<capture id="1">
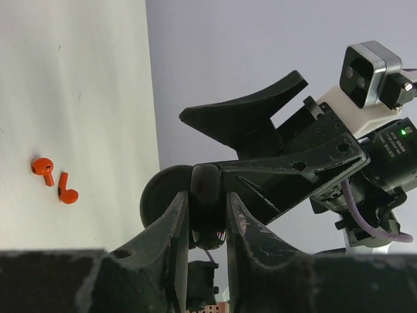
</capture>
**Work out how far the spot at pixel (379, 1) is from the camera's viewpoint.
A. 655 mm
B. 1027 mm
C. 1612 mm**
A

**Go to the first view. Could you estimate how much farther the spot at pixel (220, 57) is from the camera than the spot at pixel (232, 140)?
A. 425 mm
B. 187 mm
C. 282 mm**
A

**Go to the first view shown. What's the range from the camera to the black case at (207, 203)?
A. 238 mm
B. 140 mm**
B

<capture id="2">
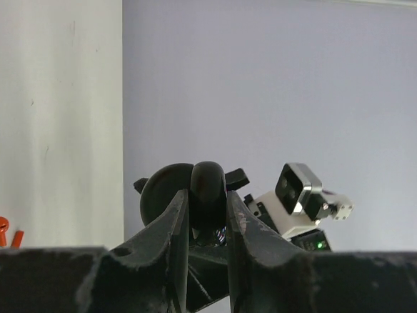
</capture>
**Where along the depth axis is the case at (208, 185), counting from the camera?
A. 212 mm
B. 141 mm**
B

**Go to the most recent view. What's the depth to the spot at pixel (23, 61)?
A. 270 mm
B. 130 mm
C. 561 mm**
A

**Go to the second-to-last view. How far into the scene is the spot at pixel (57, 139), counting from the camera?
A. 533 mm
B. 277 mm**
B

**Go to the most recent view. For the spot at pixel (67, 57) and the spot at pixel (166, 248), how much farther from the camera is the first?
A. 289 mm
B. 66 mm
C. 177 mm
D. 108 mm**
A

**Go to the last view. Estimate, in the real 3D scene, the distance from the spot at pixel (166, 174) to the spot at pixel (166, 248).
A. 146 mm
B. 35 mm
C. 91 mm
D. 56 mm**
C

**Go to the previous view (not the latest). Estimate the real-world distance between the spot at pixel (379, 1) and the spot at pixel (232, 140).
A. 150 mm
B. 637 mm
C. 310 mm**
B

